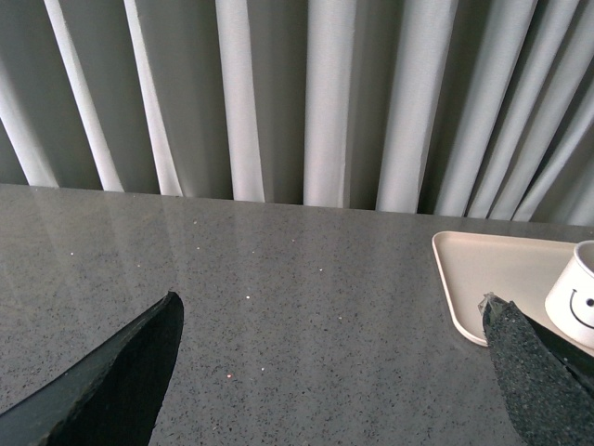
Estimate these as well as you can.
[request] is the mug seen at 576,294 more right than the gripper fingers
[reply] Yes.
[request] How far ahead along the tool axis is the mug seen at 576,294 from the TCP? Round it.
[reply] 0.23 m.
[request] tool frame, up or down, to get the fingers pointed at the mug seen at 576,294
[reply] Down.
